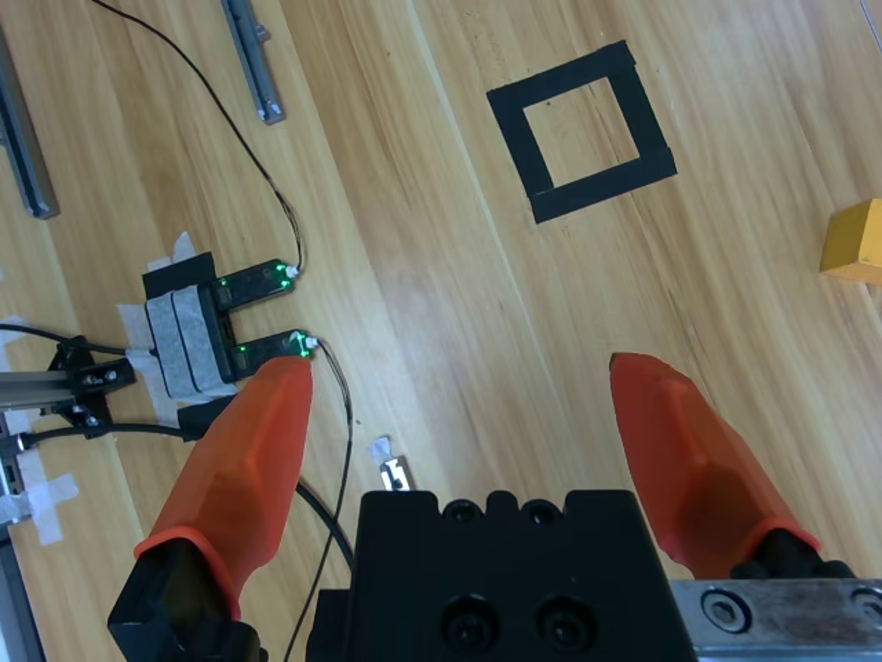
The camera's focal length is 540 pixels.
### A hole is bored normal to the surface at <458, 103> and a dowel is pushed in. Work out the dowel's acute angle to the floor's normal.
0 degrees

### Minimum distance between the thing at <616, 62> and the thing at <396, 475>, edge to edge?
7.2 in

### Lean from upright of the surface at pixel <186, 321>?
89 degrees

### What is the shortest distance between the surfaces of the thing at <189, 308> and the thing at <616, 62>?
6.6 in

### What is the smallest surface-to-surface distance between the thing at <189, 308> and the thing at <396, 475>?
3.0 in

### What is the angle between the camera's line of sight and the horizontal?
84 degrees

